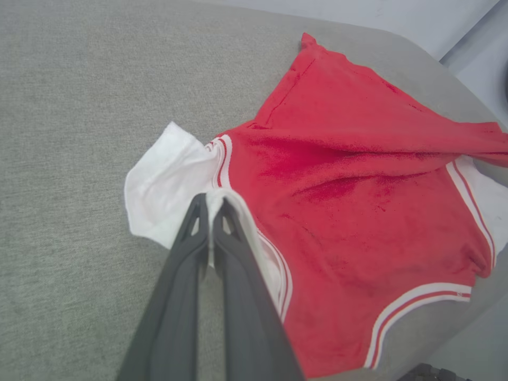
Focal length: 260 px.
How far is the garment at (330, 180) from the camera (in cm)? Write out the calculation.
True size ≈ 26.5 cm
Edge pixels: (255, 118), (470, 295)
Apparent size = √((470 - 255)² + (295 - 118)²) = 278 px
Depth = focal length × true size / apparent size = 260 × 26.5 / 278 = 24.8 cm
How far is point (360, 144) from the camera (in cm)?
25.7
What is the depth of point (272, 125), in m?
0.254
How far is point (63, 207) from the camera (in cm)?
16.5
